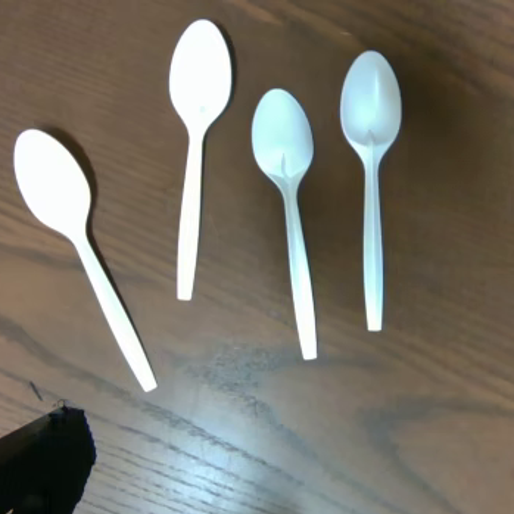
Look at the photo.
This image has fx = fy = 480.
the spoon seen at (50, 177) left/right from fingers = Left by 15.3 centimeters
the white plastic utensil seen at (202, 67) side relative to gripper (left/right) = Left
the white plastic utensil seen at (202, 67) vertical offset from gripper line, end-effector frame = Up by 5.3 centimeters
jaw tips to the spoon seen at (50, 177) forward along the gripper's pointing direction = 20.6 centimeters
